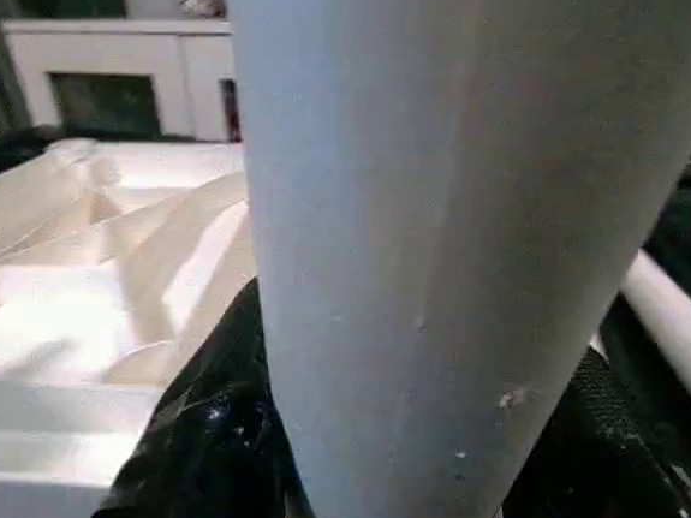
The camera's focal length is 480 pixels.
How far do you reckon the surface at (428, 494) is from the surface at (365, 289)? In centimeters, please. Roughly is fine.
4 centimeters.

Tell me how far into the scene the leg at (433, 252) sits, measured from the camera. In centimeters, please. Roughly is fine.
5 centimeters.

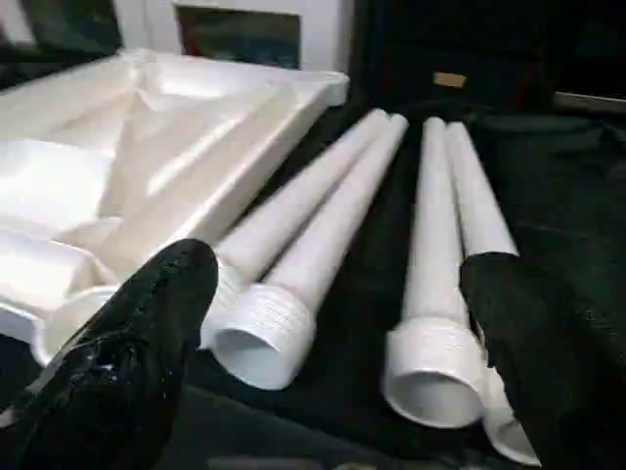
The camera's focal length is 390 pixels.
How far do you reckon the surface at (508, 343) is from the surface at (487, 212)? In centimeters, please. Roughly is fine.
22 centimeters.

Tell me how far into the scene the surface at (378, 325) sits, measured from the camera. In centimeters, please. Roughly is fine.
24 centimeters.

